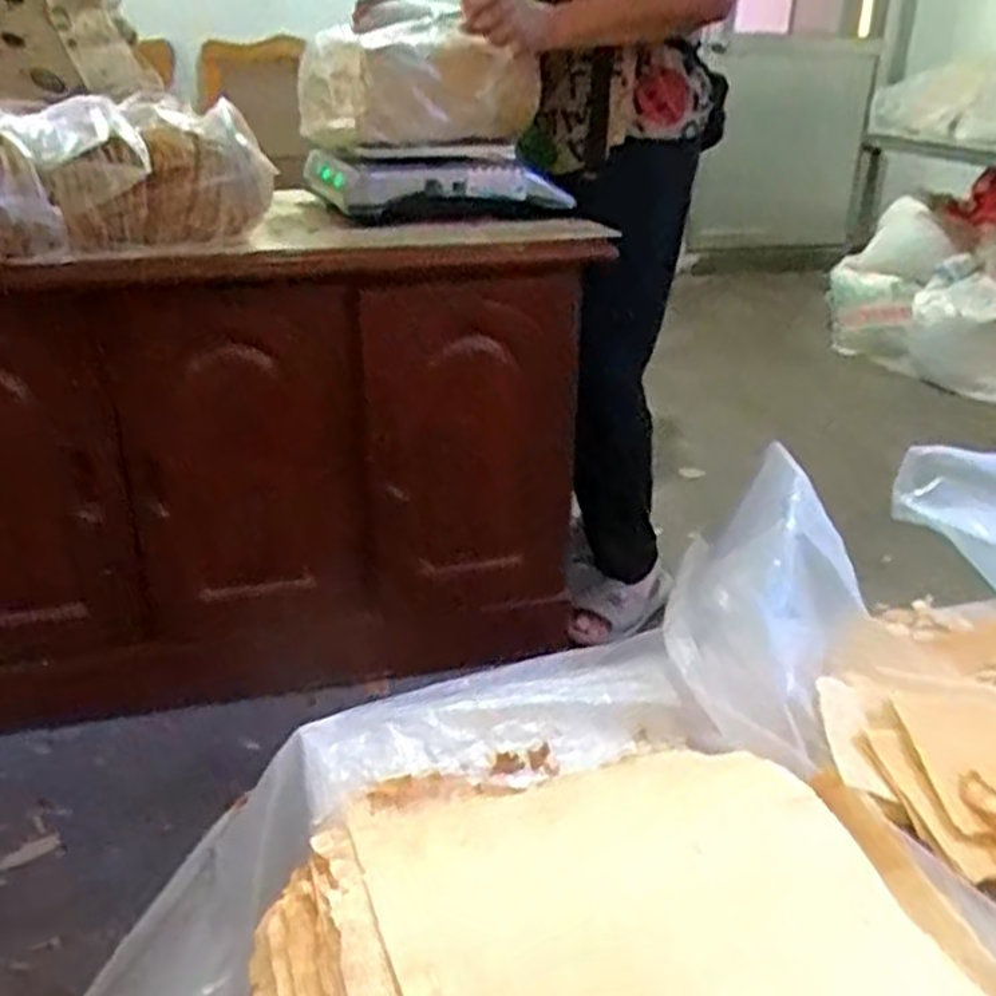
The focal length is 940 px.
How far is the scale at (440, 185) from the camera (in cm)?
145.2
